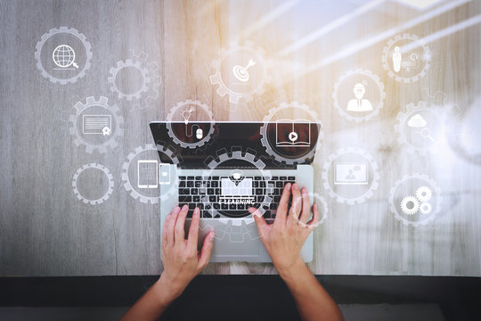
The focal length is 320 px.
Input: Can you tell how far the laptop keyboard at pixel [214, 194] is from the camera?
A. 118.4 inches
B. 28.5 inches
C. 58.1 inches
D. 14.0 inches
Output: B. 28.5 inches
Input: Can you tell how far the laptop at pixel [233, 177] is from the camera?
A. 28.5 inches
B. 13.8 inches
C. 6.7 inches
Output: A. 28.5 inches
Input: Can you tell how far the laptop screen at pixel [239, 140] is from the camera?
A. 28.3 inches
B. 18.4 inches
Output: A. 28.3 inches
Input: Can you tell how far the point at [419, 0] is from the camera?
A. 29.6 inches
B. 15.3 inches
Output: A. 29.6 inches
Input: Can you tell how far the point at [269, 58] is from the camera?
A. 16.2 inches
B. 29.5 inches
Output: B. 29.5 inches
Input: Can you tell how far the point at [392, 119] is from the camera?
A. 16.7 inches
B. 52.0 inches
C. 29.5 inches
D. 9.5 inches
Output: C. 29.5 inches
